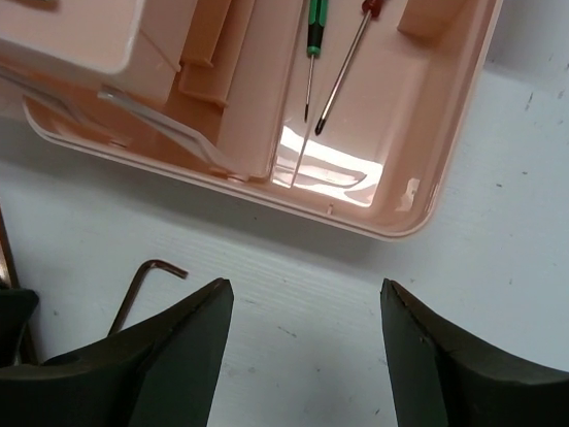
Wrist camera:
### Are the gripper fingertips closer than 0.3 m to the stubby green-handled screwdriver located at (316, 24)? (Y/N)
Y.

